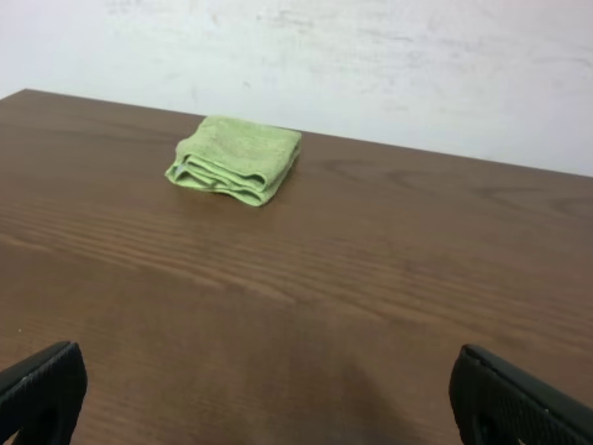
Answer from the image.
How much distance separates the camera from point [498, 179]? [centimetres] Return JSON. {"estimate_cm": 55.6}
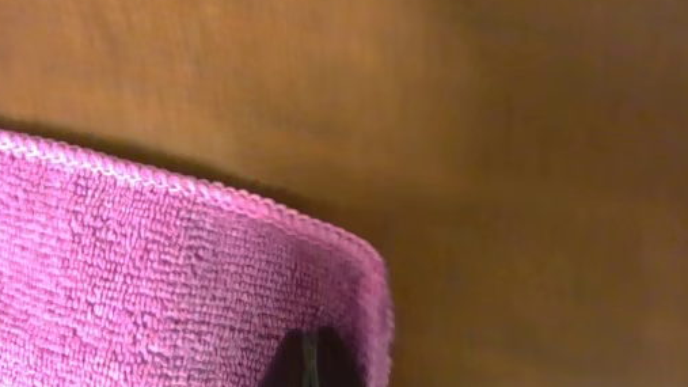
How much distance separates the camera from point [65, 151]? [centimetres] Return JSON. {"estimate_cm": 9.3}
